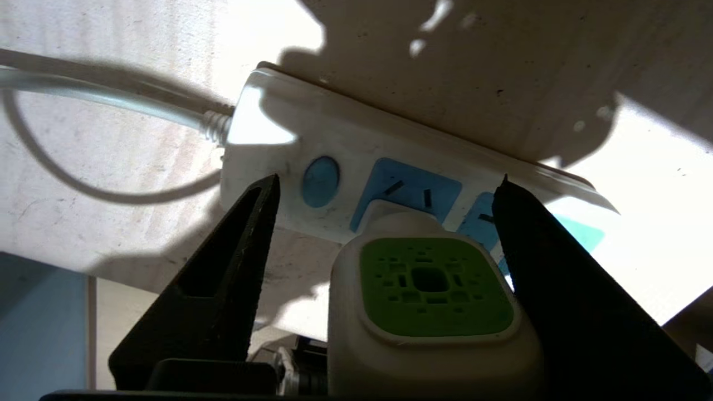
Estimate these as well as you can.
Operator: Pixel <191, 347> closer than pixel <364, 136>? Yes or no?
Robot: yes
Operator: From where this photo was taken, how far away is pixel <394, 62>? Round it. Write numbers in words.
Robot: fourteen centimetres
Operator: Is pixel <189, 338> more in the foreground than pixel <324, 261>? Yes or no?
Robot: yes
Operator: How far away does pixel <440, 81> sit from the point where this was shot? Round it. Write numbers in words.
Robot: fifteen centimetres
